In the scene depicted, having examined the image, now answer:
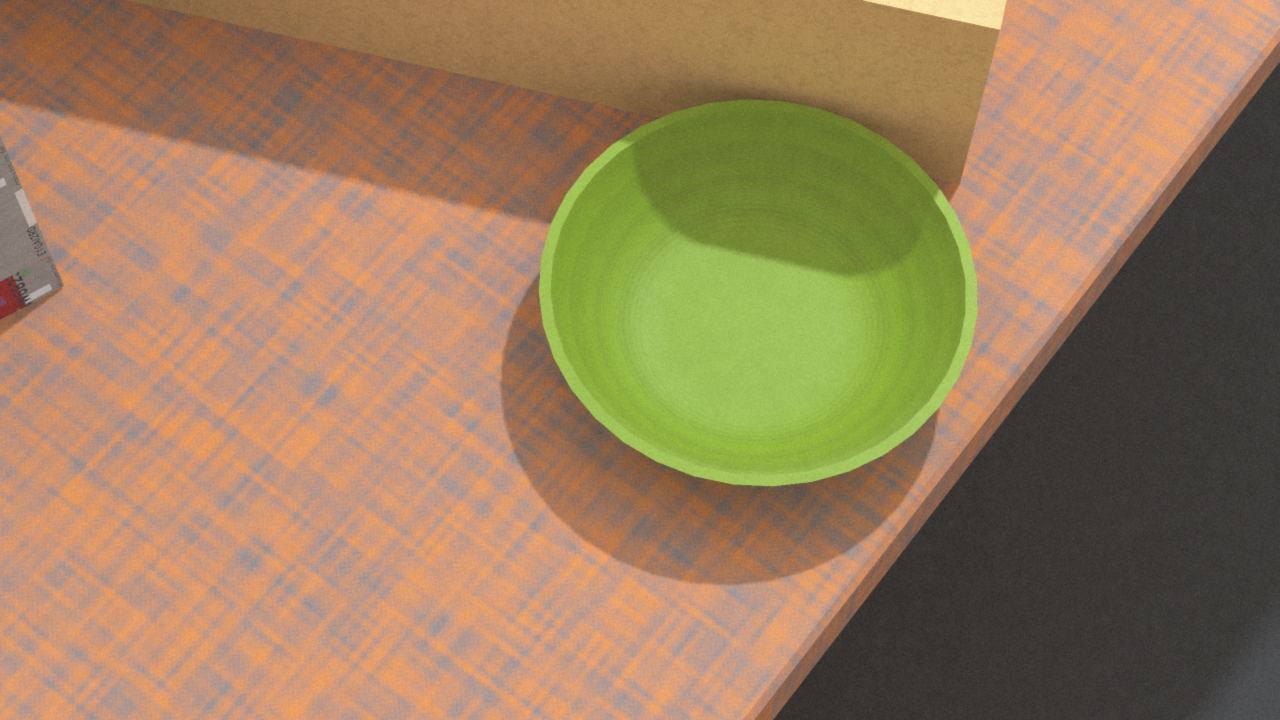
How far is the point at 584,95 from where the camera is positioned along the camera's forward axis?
2.199 feet

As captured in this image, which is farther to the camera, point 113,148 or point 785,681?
point 113,148

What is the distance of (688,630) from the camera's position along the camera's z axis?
603 mm

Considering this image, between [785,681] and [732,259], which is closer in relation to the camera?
[785,681]

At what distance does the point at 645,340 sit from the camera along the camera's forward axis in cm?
63.5

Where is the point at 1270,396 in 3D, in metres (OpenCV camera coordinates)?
(0.391, 0.023, 1.482)

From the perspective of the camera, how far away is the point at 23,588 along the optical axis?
60.5 centimetres

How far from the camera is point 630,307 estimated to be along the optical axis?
63.8cm

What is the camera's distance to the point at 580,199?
2.063 ft

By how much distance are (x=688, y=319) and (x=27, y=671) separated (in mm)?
192

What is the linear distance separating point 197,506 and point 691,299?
14.1 centimetres

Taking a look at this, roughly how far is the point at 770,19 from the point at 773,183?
0.052 m

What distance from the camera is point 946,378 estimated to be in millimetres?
606

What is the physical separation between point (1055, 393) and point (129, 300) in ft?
3.044

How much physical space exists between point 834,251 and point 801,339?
28mm

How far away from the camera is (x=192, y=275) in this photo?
2.120ft

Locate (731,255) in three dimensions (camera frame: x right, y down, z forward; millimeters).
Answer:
(25, -28, 647)

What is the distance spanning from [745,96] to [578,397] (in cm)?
10.5

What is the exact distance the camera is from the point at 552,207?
0.657 meters

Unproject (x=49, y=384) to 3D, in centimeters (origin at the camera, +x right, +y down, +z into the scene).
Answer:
(-15.6, 0.6, 63.1)
